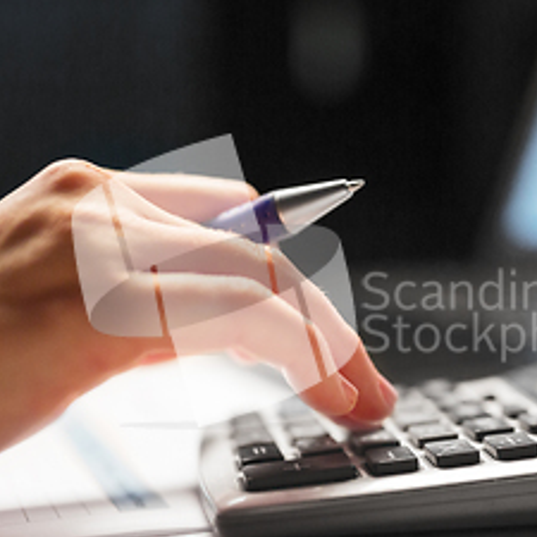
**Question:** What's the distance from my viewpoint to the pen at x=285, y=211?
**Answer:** 43.3 centimetres

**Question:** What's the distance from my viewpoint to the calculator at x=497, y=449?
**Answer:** 38.1 centimetres

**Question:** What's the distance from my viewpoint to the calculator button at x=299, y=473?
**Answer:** 37.6 centimetres

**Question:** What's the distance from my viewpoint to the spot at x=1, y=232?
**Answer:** 40.8 centimetres

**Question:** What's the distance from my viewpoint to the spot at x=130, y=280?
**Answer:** 38.8 centimetres

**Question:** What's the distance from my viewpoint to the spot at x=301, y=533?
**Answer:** 36.7 centimetres

